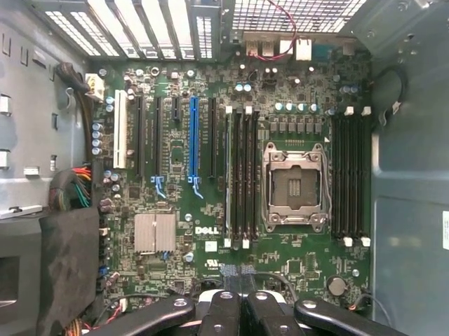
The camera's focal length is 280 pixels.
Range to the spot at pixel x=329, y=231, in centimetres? 33
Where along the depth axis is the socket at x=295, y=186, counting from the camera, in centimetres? 32
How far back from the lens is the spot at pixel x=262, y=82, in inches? 13
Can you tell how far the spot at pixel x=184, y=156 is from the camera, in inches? 13
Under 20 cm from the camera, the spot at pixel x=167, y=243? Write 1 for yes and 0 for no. 0
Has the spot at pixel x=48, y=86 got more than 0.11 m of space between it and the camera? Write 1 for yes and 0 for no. 1
